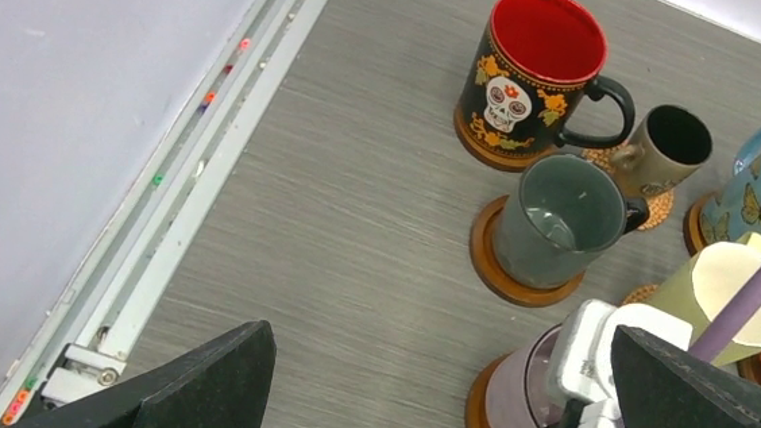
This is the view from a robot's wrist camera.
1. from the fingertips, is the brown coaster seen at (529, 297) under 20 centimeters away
No.
